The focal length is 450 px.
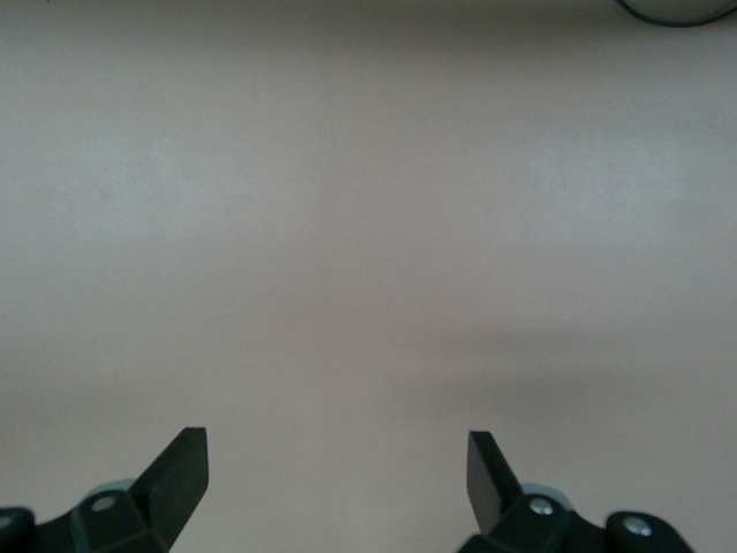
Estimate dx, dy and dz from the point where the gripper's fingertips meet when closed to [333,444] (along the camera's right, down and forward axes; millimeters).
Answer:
(-40, 163, 433)

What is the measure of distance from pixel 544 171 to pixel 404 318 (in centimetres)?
26.6

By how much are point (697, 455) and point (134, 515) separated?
2.487ft

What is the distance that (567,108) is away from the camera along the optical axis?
1.892ft

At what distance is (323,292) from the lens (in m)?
0.58

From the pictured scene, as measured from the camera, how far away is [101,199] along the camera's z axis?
0.56m

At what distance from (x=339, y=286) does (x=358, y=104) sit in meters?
0.23

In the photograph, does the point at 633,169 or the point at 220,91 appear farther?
the point at 633,169

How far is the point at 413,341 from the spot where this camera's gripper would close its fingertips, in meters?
0.43

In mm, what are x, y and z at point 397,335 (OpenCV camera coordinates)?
(35, 76, 590)

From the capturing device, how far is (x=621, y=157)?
0.59 metres

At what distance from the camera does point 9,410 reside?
0.57m

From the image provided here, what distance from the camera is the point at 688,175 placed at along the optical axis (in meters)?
0.59

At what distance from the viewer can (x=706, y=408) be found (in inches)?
24.40

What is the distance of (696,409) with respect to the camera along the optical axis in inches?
24.38

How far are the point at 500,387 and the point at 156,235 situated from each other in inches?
19.40

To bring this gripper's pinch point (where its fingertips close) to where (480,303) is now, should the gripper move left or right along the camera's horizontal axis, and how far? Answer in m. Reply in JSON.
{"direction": "right", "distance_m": 0.156}

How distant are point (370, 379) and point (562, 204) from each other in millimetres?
344

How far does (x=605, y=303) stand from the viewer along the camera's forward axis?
0.60 metres

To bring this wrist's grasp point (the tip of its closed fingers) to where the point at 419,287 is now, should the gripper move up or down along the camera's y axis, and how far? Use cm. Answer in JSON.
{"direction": "up", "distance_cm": 4.8}

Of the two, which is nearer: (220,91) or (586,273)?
(220,91)

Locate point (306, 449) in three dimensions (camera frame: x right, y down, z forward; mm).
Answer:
(-87, 230, 596)

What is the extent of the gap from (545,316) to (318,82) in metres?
0.42

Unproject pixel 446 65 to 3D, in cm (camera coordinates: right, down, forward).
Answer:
(9.5, -27.1, 56.4)

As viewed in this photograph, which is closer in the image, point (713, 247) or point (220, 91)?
point (220, 91)
